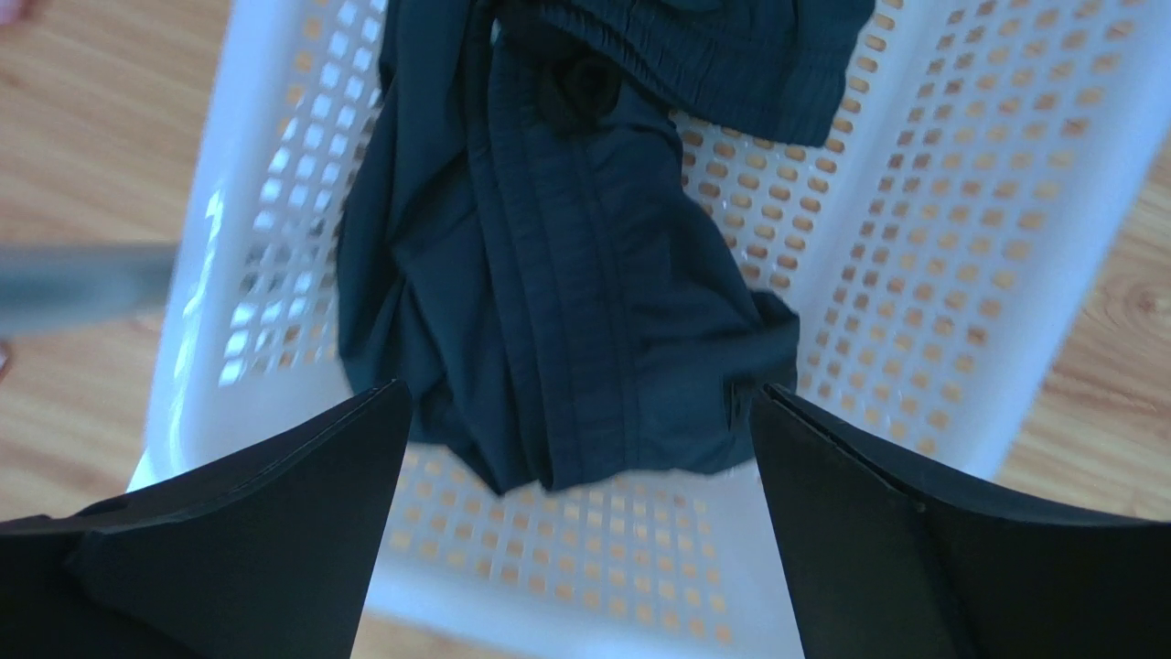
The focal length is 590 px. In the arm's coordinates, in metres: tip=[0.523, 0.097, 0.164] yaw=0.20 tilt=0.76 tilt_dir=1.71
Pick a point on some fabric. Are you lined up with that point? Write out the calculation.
Fabric: pixel (546, 300)
Spot straight below the gripper: (567, 346)
Error right in the image ≈ -0.008 m
Error up in the image ≈ 0.018 m
Image right, in the arm's axes = (cos(yaw), sin(yaw)) = (cos(0.20), sin(0.20)) = (0.980, 0.199)
Image up, in the arm's axes = (-sin(yaw), cos(yaw)) = (-0.199, 0.980)
Move = error right · image right + error up · image up = -0.008 · (0.980, 0.199) + 0.018 · (-0.199, 0.980) = (-0.011, 0.016) m
Target = tip + move = (0.523, 0.097) + (-0.011, 0.016) = (0.512, 0.113) m
Length of the move = √((-0.011)² + 0.016²) = 0.019 m
Lined up (within 0.02 m)? 0.019 < 0.02, so yes
